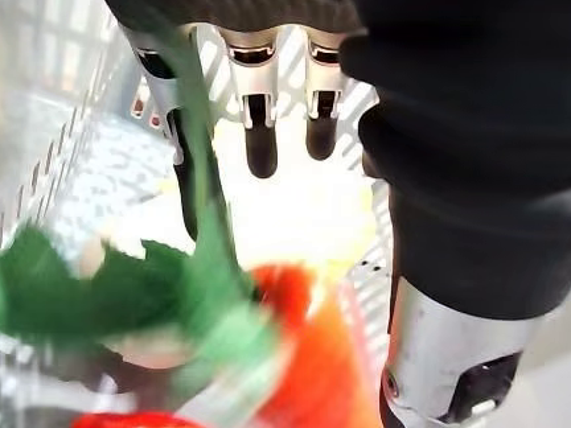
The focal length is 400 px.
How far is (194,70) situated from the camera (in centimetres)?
13.0

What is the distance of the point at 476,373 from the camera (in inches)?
3.37

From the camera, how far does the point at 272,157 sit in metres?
0.18

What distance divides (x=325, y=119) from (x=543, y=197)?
12.6cm

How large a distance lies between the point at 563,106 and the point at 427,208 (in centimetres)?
2.5

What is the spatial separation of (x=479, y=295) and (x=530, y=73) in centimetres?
4.3

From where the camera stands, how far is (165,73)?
0.13 metres

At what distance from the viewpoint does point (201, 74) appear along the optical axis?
0.14 metres

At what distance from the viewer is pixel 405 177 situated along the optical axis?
6.7 cm

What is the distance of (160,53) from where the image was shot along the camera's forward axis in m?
0.12

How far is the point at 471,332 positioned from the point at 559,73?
53 millimetres

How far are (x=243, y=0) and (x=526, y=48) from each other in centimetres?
5.9

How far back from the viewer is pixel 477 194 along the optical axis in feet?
0.20

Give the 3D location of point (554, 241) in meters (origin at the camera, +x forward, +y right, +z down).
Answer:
(0.063, 0.044, 0.004)

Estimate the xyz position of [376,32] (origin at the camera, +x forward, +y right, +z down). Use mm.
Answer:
(62, 14, -27)

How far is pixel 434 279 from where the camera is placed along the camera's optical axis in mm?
79

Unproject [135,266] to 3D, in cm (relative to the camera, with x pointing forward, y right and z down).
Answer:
(19.5, -7.2, 2.6)
